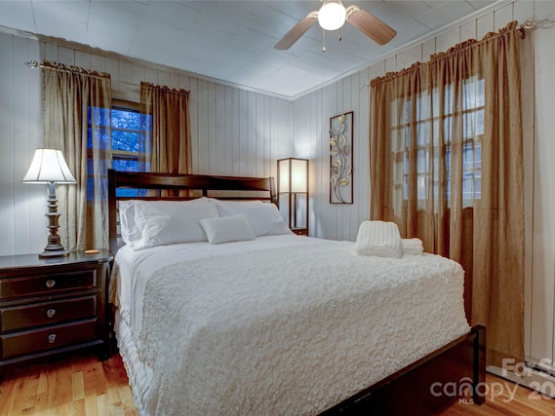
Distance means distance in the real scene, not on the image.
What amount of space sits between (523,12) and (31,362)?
4.09 meters

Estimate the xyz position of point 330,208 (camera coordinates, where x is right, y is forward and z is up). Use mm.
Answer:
(651, 3786, 2)

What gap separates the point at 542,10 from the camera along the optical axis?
1954 millimetres

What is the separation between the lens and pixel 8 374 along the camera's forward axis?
222 centimetres

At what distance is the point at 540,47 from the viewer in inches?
77.6

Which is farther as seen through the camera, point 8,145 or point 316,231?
point 316,231

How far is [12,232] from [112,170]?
2.98 feet

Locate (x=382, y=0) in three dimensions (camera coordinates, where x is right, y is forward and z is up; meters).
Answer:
(0.74, 2.16, 1.46)

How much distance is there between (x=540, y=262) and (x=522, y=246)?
5.8 inches

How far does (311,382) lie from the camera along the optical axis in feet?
3.71

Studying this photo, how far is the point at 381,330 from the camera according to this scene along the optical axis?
1.34 m

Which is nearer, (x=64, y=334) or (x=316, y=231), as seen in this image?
(x=64, y=334)

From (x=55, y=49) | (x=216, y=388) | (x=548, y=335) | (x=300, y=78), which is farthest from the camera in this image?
(x=300, y=78)

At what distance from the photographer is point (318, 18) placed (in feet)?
6.03

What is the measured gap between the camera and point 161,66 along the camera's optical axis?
10.9ft

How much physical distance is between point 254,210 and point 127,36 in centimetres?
190

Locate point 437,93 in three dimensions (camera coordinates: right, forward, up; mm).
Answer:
(1335, 2533, 960)

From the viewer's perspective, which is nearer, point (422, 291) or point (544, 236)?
point (422, 291)

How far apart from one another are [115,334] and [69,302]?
42 centimetres

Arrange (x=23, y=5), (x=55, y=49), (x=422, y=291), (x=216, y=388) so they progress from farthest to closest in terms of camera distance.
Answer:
(x=55, y=49), (x=23, y=5), (x=422, y=291), (x=216, y=388)

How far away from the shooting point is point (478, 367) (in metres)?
1.73

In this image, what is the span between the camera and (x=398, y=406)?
1.34 m

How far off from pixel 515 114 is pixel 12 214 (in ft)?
12.8
